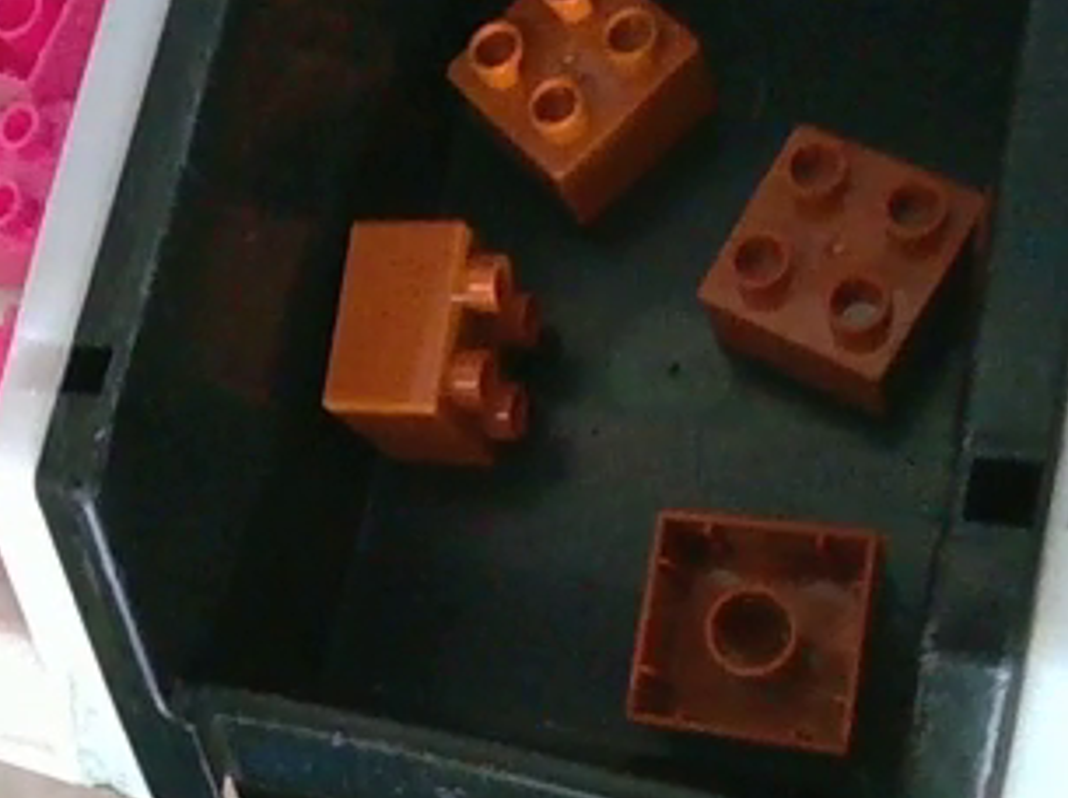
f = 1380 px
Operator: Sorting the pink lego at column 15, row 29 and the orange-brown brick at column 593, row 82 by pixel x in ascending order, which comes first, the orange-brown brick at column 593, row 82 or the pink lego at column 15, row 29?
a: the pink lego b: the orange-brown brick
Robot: a
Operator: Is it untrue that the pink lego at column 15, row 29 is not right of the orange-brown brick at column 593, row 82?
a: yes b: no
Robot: b
